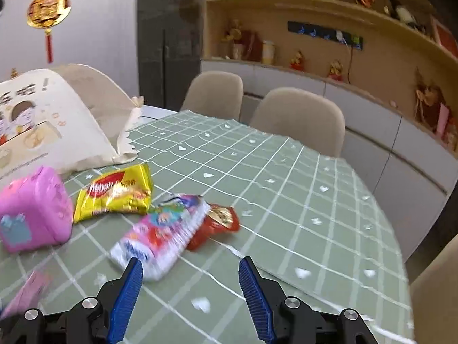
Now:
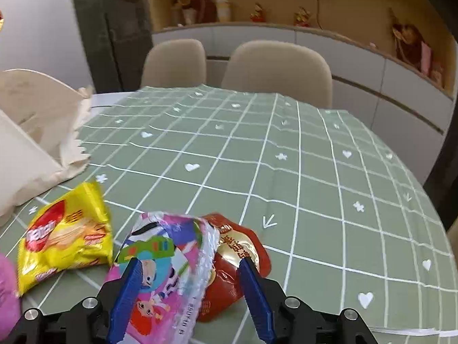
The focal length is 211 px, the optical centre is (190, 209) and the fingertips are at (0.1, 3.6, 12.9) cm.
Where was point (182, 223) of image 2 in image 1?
[191, 198]
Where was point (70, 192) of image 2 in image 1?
[129, 168]
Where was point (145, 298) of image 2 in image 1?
[161, 228]
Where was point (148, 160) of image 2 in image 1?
[180, 164]
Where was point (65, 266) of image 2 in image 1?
[116, 208]
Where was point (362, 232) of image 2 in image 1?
[313, 236]
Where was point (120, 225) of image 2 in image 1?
[155, 197]
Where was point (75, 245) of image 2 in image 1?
[125, 198]
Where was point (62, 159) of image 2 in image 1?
[118, 148]
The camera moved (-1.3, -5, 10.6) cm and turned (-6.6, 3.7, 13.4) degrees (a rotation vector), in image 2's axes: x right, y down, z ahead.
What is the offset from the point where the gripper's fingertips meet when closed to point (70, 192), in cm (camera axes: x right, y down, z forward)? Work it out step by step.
In image 1: (129, 168)
Lens distortion: large, but it mostly cancels out here
Without the rotation = (129, 168) rotated by (6.6, -3.7, -13.4) degrees = (101, 159)
Disparity in y = 159 − 192 = -33 px
Pixels from centre = 159 − 209 = -50 px
Depth = (focal length × move down − pixels from centre × move ahead) ÷ disparity = (211 × (-5) − (-50) × 10.6) ÷ (-33) = (-1055 − (-530)) ÷ (-33) = -525 ÷ (-33) = 15.9 cm
Right of the camera ≈ -10.2 cm
Down from the camera ≈ -1.5 cm
From the fingertips = (right, down, depth) − fingertips = (-10.2, -1.5, 15.9) − (0.1, 3.6, 12.9) = (-10.3, -5.1, 3.0) cm
Would the fingertips close on that exact spot? no
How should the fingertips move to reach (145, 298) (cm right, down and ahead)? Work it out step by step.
In image 1: (161, 228)
Lens distortion: too large to triangulate
Depth by eye ≈ 11.2 cm
Right of the camera ≈ -2.6 cm
Down from the camera ≈ 5.1 cm
From the fingertips = (right, down, depth) − fingertips = (-2.6, 5.1, 11.2) − (0.1, 3.6, 12.9) = (-2.7, 1.5, -1.7) cm
Would the fingertips close on that exact spot? maybe
